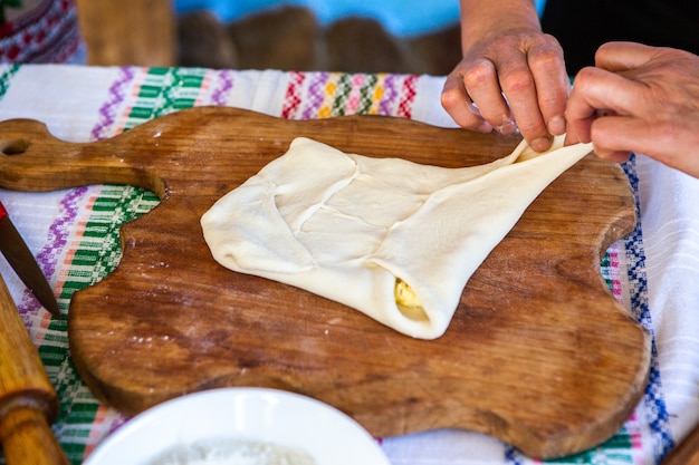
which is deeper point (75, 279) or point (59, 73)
I think point (59, 73).
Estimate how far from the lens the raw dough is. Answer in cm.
I'd say 84.9 cm.
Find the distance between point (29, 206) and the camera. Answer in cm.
Around 93.5 cm.
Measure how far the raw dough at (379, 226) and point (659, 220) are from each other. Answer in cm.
roughly 22.5 cm
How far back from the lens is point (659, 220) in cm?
91.1 cm, roughly.
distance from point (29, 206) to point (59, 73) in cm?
Around 18.3 cm, point to point.
